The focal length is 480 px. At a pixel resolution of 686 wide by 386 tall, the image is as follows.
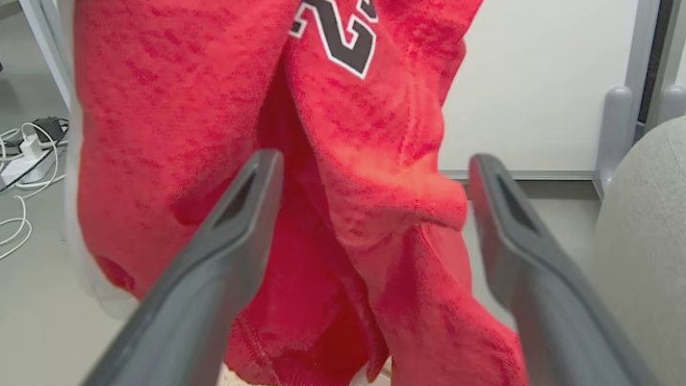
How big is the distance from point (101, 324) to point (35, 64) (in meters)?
1.607

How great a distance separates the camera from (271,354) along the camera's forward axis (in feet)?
0.649

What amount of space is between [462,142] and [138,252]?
0.739m

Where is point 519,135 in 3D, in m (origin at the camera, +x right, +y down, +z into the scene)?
(0.304, -0.099, 0.780)

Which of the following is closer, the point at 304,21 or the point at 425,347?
the point at 304,21

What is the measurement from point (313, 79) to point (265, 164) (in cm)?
3.0

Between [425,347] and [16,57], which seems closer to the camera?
[425,347]

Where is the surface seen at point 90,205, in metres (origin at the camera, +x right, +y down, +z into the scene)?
(-0.067, 0.003, 0.129)

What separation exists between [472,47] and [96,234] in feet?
2.206

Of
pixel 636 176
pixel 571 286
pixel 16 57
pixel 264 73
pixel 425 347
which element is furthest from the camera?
pixel 16 57

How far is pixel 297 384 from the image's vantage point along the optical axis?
213 millimetres

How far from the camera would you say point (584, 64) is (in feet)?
2.232

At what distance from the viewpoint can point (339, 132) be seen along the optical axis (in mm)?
120

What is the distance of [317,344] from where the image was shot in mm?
204

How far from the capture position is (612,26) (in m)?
0.635

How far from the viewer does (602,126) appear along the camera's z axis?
2.412 feet

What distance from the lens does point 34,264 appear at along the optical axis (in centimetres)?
94.6

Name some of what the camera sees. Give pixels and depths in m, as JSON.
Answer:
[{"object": "black numeral", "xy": [336, 16], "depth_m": 0.120}]
